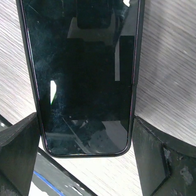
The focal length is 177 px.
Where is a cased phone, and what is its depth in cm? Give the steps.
Pixel: (83, 61)
Opposite edges: (30, 79), (137, 79)
Span in the image = 137 − 30 = 107 px
Real span ≈ 7.3 cm
Depth = focal length × real span ÷ span in the image = 177 × 7.3 ÷ 107 = 12.1 cm
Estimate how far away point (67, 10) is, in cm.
10.3
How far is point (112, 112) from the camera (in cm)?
13.0
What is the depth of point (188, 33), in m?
0.114
